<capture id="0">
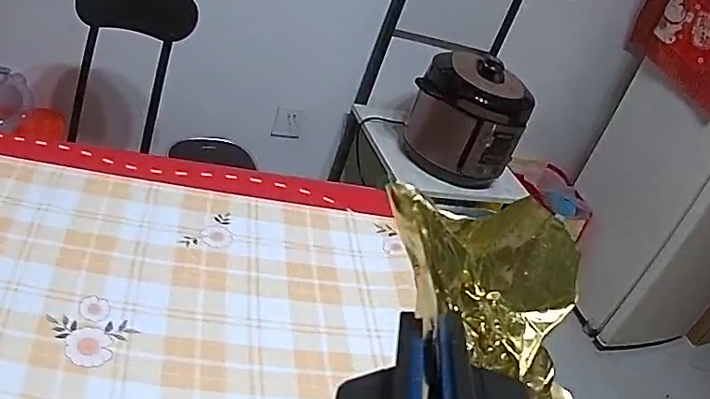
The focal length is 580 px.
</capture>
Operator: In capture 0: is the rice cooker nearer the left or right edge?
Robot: Right
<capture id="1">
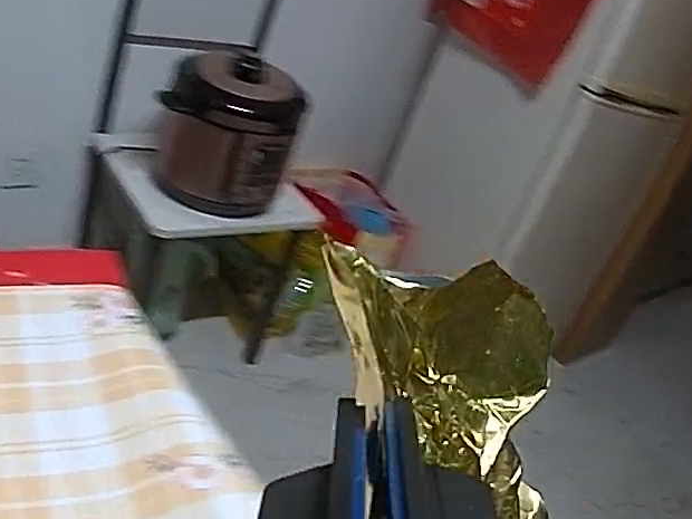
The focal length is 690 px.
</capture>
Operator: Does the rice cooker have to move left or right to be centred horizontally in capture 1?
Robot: Right
